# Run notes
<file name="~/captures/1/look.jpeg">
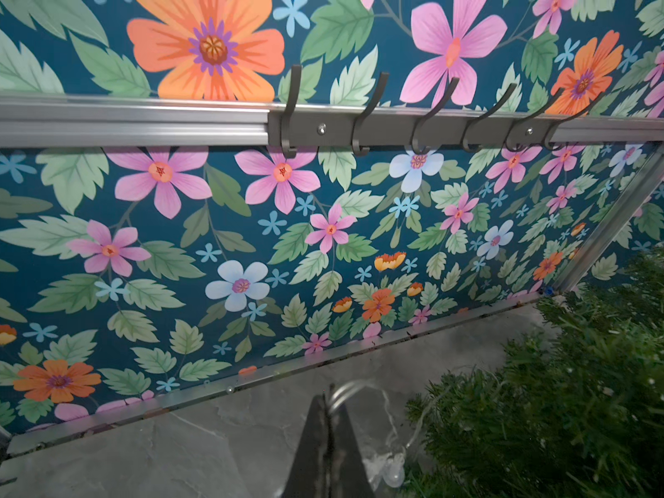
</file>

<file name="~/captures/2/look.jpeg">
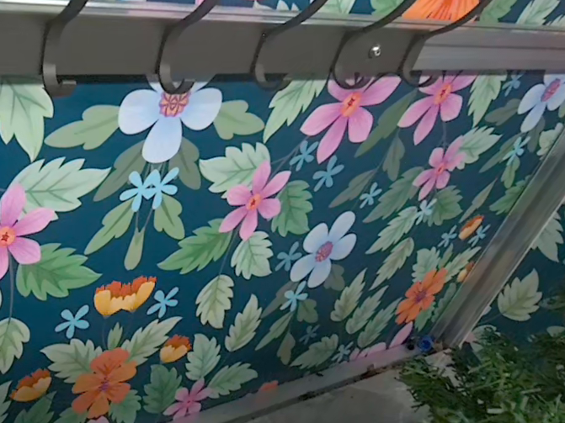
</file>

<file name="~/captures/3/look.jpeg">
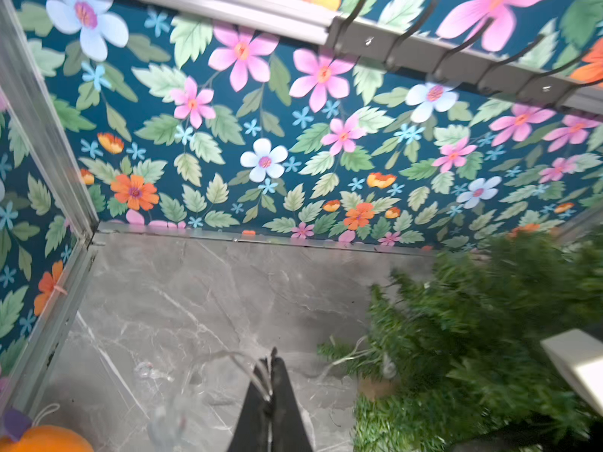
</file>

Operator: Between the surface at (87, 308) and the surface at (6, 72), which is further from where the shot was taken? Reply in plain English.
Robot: In this photo, of the surface at (6, 72) and the surface at (87, 308), the more distant one is the surface at (87, 308).
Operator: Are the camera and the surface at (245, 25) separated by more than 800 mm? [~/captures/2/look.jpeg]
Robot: Nope
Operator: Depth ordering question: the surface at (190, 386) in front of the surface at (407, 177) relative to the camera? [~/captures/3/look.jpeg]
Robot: Yep
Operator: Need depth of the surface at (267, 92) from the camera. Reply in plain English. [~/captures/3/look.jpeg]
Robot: Looking through the camera, the surface at (267, 92) is about 392 mm away.
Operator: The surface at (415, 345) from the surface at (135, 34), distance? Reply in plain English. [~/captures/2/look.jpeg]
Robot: distance from the surface at (415, 345) to the surface at (135, 34) is roughly 741 mm
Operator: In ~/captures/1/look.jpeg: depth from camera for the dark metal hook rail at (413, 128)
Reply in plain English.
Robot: From the lens, the dark metal hook rail at (413, 128) is about 310 mm away.
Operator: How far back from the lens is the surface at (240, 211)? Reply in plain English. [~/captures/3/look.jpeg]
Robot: Relative to the camera, the surface at (240, 211) sits at a depth of 554 mm.
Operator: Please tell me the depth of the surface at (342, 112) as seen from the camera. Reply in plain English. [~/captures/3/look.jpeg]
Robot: Seen from the camera, the surface at (342, 112) lies at a depth of 438 mm.
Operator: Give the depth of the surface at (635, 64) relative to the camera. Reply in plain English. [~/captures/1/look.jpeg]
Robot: The range from the camera to the surface at (635, 64) is 424 mm.
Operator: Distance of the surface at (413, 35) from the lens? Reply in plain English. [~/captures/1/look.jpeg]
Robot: Judging by eye, the surface at (413, 35) is 291 mm from the camera.
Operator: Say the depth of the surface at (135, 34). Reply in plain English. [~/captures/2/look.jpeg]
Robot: The surface at (135, 34) has a depth from the camera of 313 mm.
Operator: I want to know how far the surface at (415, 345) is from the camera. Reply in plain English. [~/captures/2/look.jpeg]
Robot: The z-distance from the camera to the surface at (415, 345) is 949 mm.
